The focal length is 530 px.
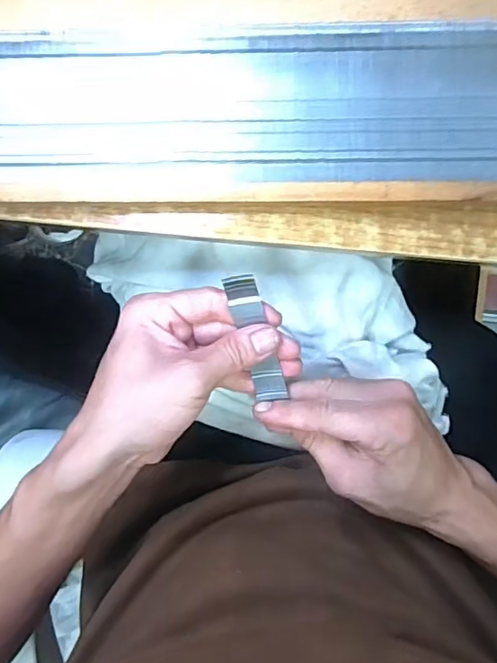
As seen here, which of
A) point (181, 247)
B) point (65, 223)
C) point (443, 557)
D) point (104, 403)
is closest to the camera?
point (104, 403)

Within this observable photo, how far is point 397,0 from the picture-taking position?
0.311 meters

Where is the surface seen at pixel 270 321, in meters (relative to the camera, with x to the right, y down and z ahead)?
(0.014, -0.009, 0.331)

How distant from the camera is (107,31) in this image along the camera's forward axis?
0.319 metres

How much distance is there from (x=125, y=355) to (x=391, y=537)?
0.233 m

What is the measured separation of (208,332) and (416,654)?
202mm

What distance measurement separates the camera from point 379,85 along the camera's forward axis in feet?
1.032

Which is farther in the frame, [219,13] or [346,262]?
[346,262]

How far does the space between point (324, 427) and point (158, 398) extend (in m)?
0.103

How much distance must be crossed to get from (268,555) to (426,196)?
25.5 cm

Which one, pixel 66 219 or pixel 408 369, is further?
pixel 408 369

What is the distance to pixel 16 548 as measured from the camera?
32.1cm

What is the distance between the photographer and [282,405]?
1.129ft

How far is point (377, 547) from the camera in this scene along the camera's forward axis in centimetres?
38.9

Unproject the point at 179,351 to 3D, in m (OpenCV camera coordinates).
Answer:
(-0.041, 0.009, 0.319)

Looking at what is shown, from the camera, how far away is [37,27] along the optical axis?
0.318 m

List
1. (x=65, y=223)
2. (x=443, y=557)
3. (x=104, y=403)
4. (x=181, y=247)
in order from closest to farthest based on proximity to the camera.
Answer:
(x=104, y=403)
(x=65, y=223)
(x=443, y=557)
(x=181, y=247)

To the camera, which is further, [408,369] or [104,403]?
[408,369]

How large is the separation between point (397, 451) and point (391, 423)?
16 millimetres

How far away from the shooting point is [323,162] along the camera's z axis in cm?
31.8

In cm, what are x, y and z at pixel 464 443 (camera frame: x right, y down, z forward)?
(23.9, 11.8, 60.7)

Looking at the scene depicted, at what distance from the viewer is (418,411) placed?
332 mm

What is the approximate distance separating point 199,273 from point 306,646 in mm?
258
